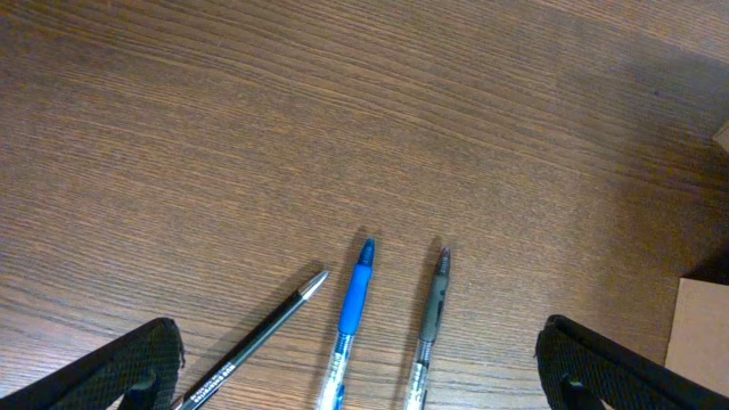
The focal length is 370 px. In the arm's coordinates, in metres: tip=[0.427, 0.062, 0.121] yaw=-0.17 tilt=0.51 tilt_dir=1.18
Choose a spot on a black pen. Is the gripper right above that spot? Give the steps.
Black pen: pixel (300, 295)
Spot straight below the gripper: (338, 269)
Offset right in the picture ≈ -0.023 m
Offset up in the picture ≈ -0.014 m
Picture right, in the arm's axes = (cos(yaw), sin(yaw)) = (cos(-0.17), sin(-0.17)) = (0.986, -0.169)
Picture up, in the arm's axes = (-sin(yaw), cos(yaw)) = (0.169, 0.986)
Move = offset right * picture right + offset up * picture up = -0.023 * (0.986, -0.169) + (-0.014) * (0.169, 0.986) = (-0.025, -0.010) m
Target = tip + move = (0.427, 0.062) + (-0.025, -0.010) = (0.402, 0.052) m
Distance to move = sqrt((-0.025)^2 + (-0.010)^2) = 0.027 m
Lined up (within 0.02 m)? 0.027 >= 0.02, so no
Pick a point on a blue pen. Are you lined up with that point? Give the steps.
Blue pen: pixel (333, 386)
Spot straight below the gripper: (338, 269)
Offset right in the picture ≈ -0.004 m
Offset up in the picture ≈ -0.068 m
Picture right, in the arm's axes = (cos(yaw), sin(yaw)) = (cos(-0.17), sin(-0.17)) = (0.986, -0.169)
Picture up, in the arm's axes = (-sin(yaw), cos(yaw)) = (0.169, 0.986)
Move = offset right * picture right + offset up * picture up = -0.004 * (0.986, -0.169) + (-0.068) * (0.169, 0.986) = (-0.015, -0.066) m
Target = tip + move = (0.427, 0.062) + (-0.015, -0.066) = (0.412, -0.004) m
Distance to move = sqrt((-0.015)^2 + (-0.066)^2) = 0.068 m
Lined up (within 0.02 m)? 0.068 >= 0.02, so no
